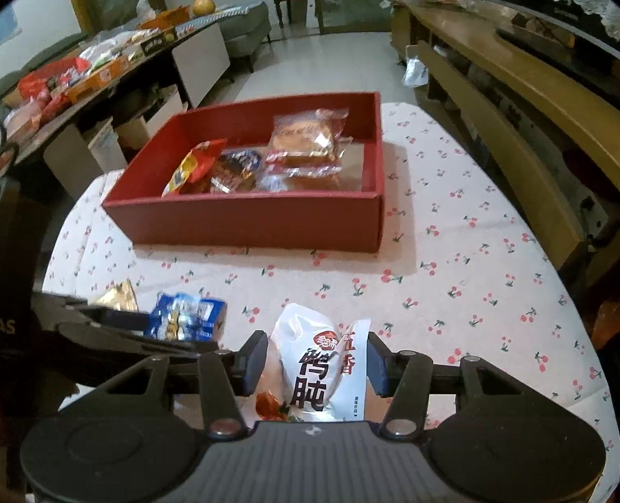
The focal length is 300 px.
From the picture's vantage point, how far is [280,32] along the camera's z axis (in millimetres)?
2295

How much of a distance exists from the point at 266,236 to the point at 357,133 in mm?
191

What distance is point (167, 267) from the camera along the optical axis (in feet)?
0.937

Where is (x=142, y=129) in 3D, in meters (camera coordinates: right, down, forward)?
(-0.505, -0.379, 0.750)

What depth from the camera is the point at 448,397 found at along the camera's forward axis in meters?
0.177

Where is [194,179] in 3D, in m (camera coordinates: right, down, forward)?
(-0.111, -0.071, 0.269)

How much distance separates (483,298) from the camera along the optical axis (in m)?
0.218

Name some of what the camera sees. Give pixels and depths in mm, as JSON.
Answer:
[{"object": "white pouch", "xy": [318, 367], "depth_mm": 127}]

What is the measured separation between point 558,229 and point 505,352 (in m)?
0.136

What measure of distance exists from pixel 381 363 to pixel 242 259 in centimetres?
20.0

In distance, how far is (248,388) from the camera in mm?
92

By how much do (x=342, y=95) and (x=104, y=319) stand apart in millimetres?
336

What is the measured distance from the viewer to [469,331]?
20.3cm

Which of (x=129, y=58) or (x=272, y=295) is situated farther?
(x=129, y=58)

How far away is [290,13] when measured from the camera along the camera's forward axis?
2516mm

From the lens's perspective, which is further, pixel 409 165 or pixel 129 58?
pixel 129 58

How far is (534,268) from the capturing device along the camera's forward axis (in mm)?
225

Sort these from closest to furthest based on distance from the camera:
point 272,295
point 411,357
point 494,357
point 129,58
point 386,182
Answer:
point 411,357
point 494,357
point 272,295
point 386,182
point 129,58
